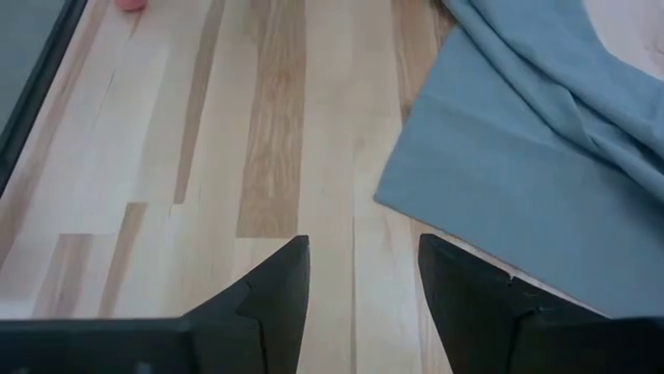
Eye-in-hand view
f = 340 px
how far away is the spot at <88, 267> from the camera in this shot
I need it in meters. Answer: About 0.240 m
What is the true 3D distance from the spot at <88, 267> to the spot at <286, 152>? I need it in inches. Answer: About 6.6 in
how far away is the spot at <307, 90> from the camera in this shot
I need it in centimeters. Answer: About 31.1 cm
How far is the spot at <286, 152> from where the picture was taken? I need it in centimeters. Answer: About 28.4 cm
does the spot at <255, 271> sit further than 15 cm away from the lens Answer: No
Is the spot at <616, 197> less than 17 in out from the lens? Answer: Yes
